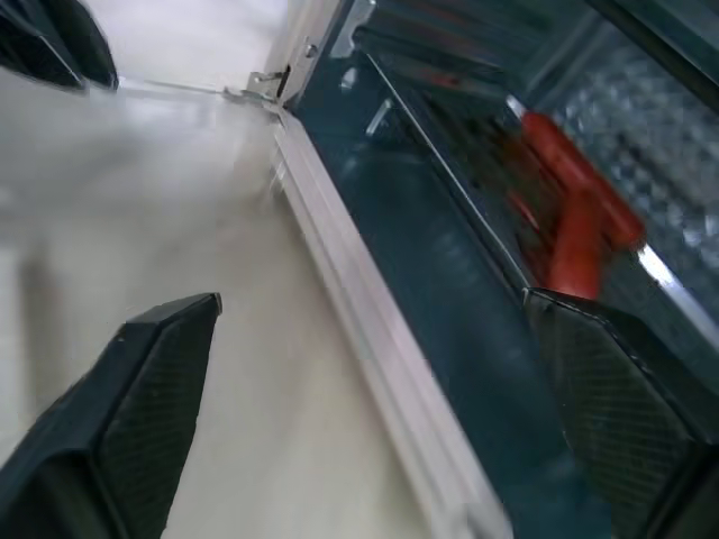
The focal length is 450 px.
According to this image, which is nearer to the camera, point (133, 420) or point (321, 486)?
point (133, 420)

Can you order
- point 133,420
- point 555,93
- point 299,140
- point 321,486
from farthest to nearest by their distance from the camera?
point 555,93
point 299,140
point 321,486
point 133,420

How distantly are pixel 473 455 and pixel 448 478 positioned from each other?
1.2 centimetres

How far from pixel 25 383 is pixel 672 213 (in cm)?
35.6

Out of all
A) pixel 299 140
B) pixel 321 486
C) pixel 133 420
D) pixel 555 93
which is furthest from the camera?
pixel 555 93

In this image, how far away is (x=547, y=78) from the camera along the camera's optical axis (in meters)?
0.335

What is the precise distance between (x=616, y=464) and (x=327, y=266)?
0.508ft

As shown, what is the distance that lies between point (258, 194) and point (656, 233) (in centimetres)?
25.7

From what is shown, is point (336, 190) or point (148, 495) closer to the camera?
point (148, 495)

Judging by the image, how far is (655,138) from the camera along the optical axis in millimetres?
294

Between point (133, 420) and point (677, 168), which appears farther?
point (677, 168)

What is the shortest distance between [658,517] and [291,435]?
0.481ft

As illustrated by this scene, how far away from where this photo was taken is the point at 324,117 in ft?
0.839

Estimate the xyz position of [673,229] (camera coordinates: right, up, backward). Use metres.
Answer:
(0.204, 0.025, -0.280)

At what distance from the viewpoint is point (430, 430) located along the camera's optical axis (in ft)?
0.511

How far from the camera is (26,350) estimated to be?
0.552 feet

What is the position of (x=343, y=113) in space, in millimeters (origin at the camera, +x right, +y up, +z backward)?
(-6, 91, -260)

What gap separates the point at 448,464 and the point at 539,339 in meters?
0.075

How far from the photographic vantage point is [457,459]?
14.8 cm

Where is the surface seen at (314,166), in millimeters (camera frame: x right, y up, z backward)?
(-21, 53, -231)

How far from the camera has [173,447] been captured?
7.5 cm

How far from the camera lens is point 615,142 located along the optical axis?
0.310m

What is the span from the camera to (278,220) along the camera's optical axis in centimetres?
27.2
